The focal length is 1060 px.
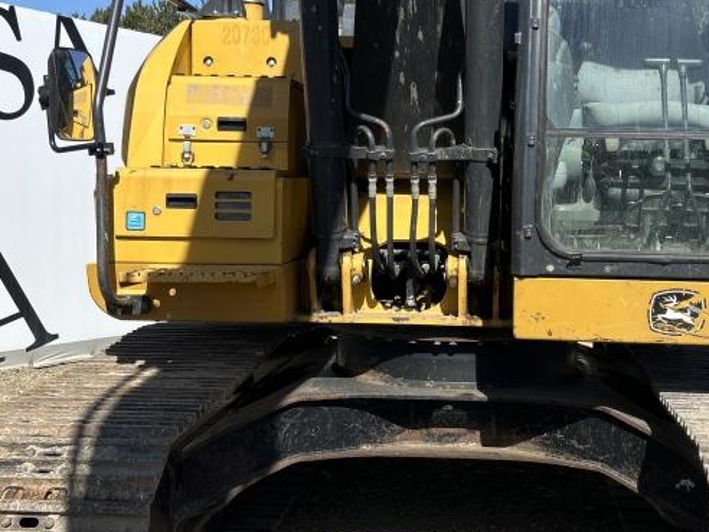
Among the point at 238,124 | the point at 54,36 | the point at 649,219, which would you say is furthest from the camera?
the point at 54,36

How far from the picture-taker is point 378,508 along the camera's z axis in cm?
495

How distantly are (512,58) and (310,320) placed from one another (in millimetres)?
1215

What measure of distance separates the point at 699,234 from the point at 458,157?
0.81 m

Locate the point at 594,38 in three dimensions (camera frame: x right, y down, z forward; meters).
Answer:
(0.76, -0.72, 3.29)

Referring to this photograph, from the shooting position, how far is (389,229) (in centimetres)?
370

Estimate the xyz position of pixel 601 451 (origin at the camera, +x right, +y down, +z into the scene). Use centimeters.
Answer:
(89, 67, 379)

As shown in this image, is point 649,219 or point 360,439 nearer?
point 649,219

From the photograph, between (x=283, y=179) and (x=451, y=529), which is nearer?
(x=283, y=179)

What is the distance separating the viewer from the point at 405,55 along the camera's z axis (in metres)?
3.48

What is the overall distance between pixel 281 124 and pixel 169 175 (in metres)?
0.44

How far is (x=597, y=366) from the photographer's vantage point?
14.5ft

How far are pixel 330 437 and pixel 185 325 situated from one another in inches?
51.6

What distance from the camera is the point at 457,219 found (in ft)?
12.2

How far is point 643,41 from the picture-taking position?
3.27 m

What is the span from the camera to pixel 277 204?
3.75 meters

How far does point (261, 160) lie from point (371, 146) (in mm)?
449

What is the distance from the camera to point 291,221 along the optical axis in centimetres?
385

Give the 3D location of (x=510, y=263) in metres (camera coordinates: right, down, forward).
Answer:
(0.53, -0.01, 3.56)

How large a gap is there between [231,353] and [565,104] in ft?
5.92

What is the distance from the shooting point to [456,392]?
12.8 ft

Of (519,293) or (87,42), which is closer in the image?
(519,293)

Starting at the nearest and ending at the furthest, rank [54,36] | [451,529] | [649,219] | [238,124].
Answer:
[649,219], [238,124], [451,529], [54,36]
